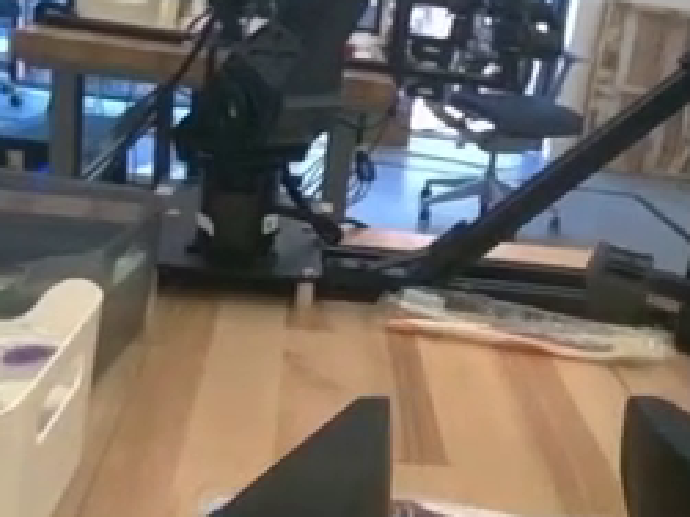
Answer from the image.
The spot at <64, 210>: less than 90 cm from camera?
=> yep
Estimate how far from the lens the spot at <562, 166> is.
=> 0.625 m
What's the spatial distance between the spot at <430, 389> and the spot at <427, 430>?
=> 0.051 m
